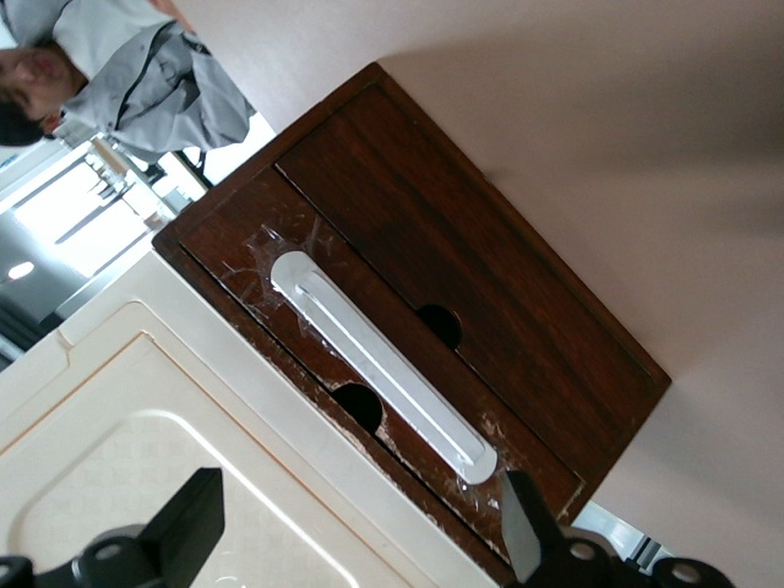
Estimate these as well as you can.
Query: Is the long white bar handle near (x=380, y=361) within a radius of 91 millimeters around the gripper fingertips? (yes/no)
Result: No
